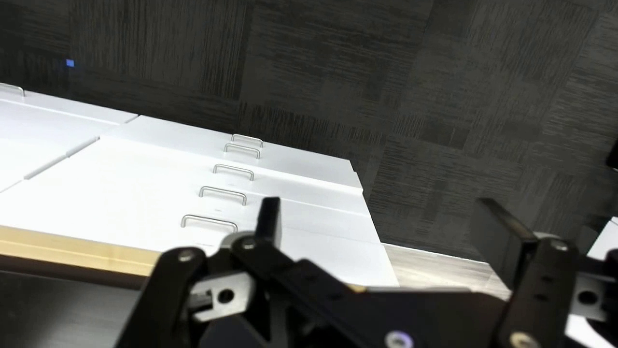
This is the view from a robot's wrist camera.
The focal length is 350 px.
Measured from the camera, the closer of pixel 233,24 and pixel 412,150 is pixel 233,24.
Pixel 474,79 lies at roughly 140 centimetres from the camera.
Relative to the camera, pixel 566,99 sits at a depth of 144 centimetres.
The distance from pixel 412,150 to pixel 474,79 is 36 centimetres.
Pixel 316,66 sits 136 centimetres from the camera.
Looking through the camera, pixel 421,159 is about 152 centimetres away.
The camera is separated from pixel 162,42 by 130 centimetres.
